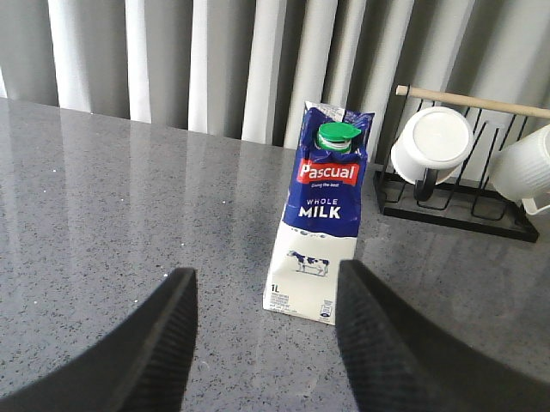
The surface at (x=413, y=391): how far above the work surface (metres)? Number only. 0.247
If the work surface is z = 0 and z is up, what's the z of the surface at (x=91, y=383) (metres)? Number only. 0.245
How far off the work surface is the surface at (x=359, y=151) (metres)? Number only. 0.181
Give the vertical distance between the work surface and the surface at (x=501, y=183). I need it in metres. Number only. 0.073
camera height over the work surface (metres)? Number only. 0.306
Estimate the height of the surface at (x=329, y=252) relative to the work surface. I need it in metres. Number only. 0.090
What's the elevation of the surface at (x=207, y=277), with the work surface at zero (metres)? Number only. 0.000
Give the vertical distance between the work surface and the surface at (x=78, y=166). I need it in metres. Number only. 0.000
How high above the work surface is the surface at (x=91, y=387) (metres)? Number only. 0.245
